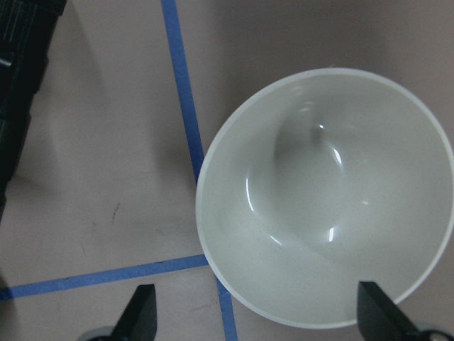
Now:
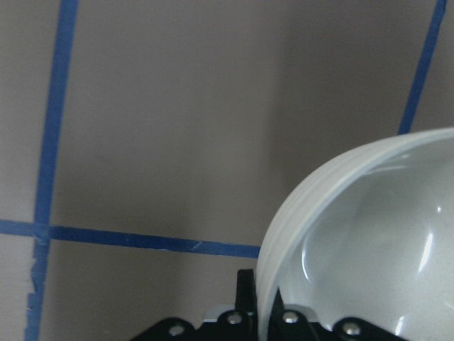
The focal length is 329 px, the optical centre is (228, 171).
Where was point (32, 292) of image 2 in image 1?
out of view
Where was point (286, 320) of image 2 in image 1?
on the gripper
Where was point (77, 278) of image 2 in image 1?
out of view
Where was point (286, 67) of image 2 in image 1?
out of view
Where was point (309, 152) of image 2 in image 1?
out of view
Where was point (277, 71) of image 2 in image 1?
out of view
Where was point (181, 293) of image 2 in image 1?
out of view
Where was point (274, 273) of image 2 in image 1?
moved
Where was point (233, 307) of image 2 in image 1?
on the gripper
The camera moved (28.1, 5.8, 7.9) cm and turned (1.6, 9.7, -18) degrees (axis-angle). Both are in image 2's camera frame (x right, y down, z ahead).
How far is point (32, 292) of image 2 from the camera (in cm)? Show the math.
Match in image 1: out of view, so can't triangulate
Estimated depth ≈ 22.8 cm
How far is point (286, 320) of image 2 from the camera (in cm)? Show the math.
Match in image 1: it moves with the camera, so can't triangulate
Estimated depth ≈ 11.1 cm
